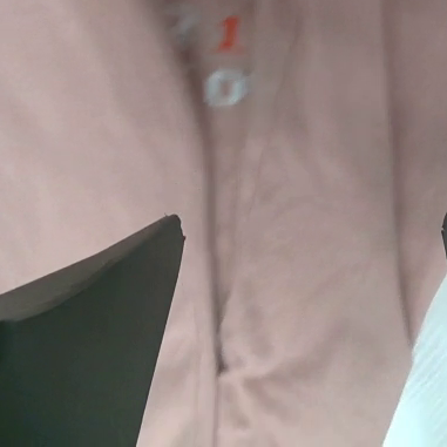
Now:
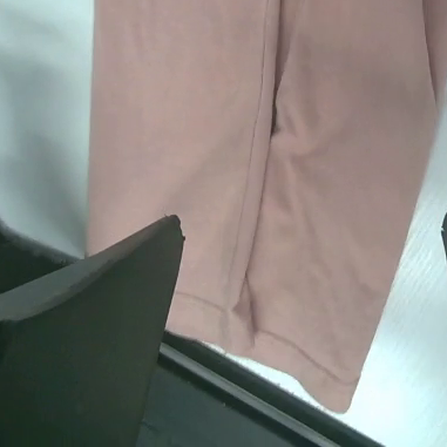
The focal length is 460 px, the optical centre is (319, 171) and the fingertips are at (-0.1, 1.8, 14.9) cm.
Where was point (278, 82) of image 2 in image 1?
[219, 324]
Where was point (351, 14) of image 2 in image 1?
[303, 256]
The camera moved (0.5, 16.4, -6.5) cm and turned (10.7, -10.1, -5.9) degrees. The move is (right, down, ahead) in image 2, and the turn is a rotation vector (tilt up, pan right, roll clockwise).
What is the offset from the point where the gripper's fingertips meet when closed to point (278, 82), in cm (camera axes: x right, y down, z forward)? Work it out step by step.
Same point in image 1: (219, 324)
Lens distortion: small
Corrected for the turn = (219, 324) rotated by (-10.7, 10.1, 5.9) degrees = (277, 413)
Shift in y = 413 − 82 = 331 px
Pixels from centre = 413 − 171 = 242 px
Depth = (focal length × move down − pixels from centre × move ahead) / shift = (460 × 16.4 − 242 × (-6.5)) / 331 = (7544 − (-1573)) / 331 = 9117 / 331 = 27.5 cm
Right of the camera = (x − centre x) × depth / focal length = (278 − 319) × 27.5 / 460 = -2.5 cm
Down from the camera = (y − centre y) × depth / focal length = (82 − 171) × 27.5 / 460 = -5.3 cm
Offset = (right, down, depth) − fingertips = (-2.5, -5.3, 27.5) − (-0.1, 1.8, 14.9) = (-2.4, -7.1, 12.6) cm
Would closing now pinch that exact spot? no
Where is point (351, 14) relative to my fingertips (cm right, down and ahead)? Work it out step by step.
Same point in image 1: (303, 256)
Lens distortion: small
Corrected for the turn = (303, 256) rotated by (-10.7, 10.1, 5.9) degrees = (372, 352)
Shift in y = 352 − 14 = 338 px
Pixels from centre = 352 − 171 = 181 px
Depth = (focal length × move down − pixels from centre × move ahead) / shift = (460 × 16.4 − 181 × (-6.5)) / 338 = (7544 − (-1176.5)) / 338 = 8720.5 / 338 = 25.8 cm
Right of the camera = (x − centre x) × depth / focal length = (351 − 319) × 25.8 / 460 = 1.8 cm
Down from the camera = (y − centre y) × depth / focal length = (14 − 171) × 25.8 / 460 = -8.8 cm
Offset = (right, down, depth) − fingertips = (1.8, -8.8, 25.8) − (-0.1, 1.8, 14.9) = (1.9, -10.6, 10.9) cm
Would closing now pinch that exact spot? no
